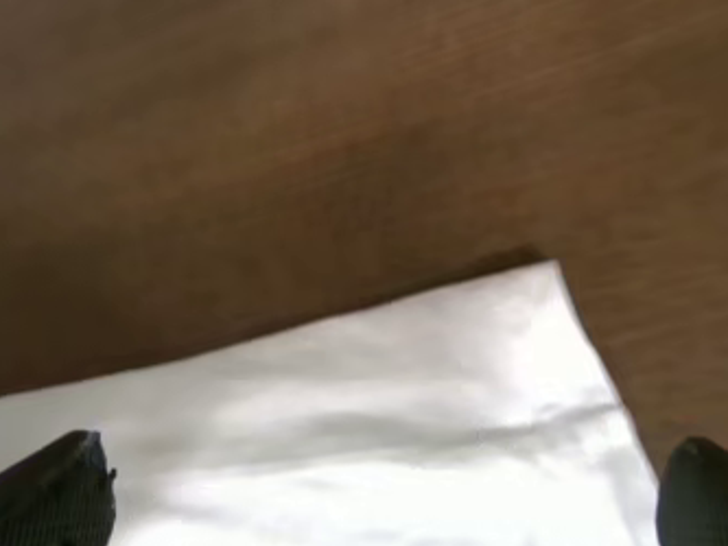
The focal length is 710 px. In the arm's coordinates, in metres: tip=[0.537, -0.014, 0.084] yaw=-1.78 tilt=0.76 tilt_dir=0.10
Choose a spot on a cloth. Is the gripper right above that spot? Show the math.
Cloth: pixel (383, 457)
Spot straight below the gripper: (483, 448)
Error right in the image ≈ -0.026 m
Error up in the image ≈ -0.003 m
Image right, in the arm's axes = (cos(yaw), sin(yaw)) = (cos(-1.78), sin(-1.78)) = (-0.208, -0.978)
Image up, in the arm's axes = (-sin(yaw), cos(yaw)) = (0.978, -0.208)
Move = error right * image right + error up * image up = -0.026 * (-0.208, -0.978) + (-0.003) * (0.978, -0.208) = (0.002, 0.026) m
New position = tip + move = (0.537, -0.014) + (0.002, 0.026) = (0.539, 0.012) m
Distance to move = sqrt(0.002^2 + 0.026^2) = 0.026 m
Lined up (within 0.02 m)? 0.026 >= 0.02, so no
